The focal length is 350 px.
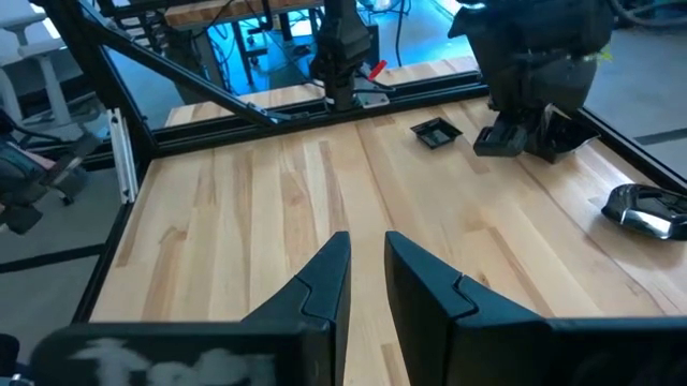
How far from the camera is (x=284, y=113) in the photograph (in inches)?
26.23

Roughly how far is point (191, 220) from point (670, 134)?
7.681 feet

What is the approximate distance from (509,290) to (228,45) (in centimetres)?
232.7

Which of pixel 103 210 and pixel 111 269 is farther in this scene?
pixel 103 210

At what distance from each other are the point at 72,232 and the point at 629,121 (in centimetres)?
299.7

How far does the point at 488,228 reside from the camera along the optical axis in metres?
0.43

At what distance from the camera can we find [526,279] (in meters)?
0.38

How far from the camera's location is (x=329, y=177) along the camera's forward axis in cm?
53.7

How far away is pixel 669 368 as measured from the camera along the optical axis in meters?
0.04

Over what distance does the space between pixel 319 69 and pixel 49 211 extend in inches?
79.45

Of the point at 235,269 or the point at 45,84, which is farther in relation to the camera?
the point at 45,84

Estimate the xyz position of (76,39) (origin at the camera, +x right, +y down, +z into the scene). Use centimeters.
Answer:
(-36.9, -21.1, 48.3)

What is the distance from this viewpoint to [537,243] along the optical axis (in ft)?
1.33

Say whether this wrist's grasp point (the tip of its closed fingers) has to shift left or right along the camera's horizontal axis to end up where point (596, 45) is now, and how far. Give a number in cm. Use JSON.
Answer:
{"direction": "right", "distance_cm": 23.6}

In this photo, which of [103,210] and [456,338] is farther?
[103,210]

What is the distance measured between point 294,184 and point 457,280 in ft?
1.55

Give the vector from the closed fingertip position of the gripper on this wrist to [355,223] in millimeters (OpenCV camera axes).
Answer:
(8, 25, 353)

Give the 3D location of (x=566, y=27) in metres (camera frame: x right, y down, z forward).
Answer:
(0.216, -0.157, 0.333)

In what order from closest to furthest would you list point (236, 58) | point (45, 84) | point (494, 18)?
point (494, 18) < point (45, 84) < point (236, 58)

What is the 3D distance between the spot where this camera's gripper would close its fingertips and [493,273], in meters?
0.33

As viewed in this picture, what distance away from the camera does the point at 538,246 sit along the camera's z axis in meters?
0.41

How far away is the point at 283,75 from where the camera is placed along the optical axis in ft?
8.07

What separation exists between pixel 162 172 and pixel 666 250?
27.68 inches

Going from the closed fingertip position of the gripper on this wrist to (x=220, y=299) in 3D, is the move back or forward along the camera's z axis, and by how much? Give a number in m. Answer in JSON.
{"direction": "forward", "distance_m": 0.291}

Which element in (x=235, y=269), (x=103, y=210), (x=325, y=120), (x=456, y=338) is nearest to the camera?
(x=456, y=338)

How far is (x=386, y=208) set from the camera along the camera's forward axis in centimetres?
47.6

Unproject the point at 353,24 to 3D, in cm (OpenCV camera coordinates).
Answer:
(1.9, -25.8, 54.0)
